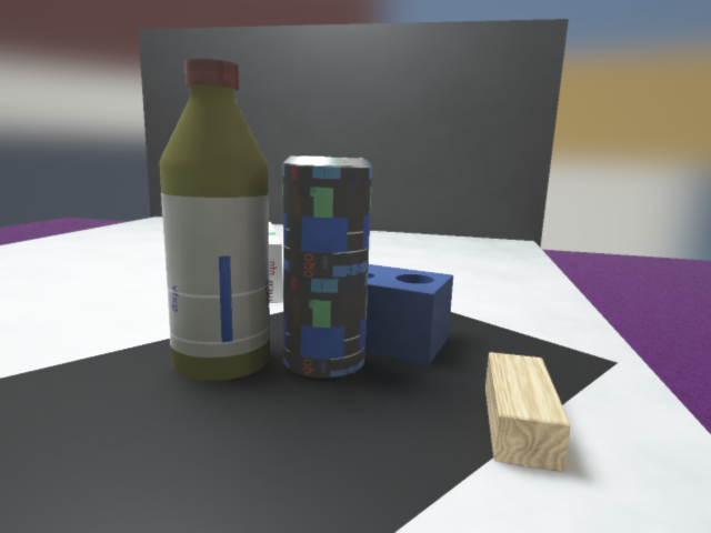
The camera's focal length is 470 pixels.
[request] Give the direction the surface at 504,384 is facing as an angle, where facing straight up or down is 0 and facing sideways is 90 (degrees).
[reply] 0
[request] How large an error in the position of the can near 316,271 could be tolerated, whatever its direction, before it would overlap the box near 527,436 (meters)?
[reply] 0.076
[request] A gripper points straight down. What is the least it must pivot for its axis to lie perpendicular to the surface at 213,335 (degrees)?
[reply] 90
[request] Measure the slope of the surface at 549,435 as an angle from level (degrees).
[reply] 90
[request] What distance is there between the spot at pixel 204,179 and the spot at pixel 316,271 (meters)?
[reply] 0.079
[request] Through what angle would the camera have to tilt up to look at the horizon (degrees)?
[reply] 13
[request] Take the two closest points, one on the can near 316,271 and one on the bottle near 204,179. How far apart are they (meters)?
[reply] 0.011
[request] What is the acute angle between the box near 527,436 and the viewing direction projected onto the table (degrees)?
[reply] 11
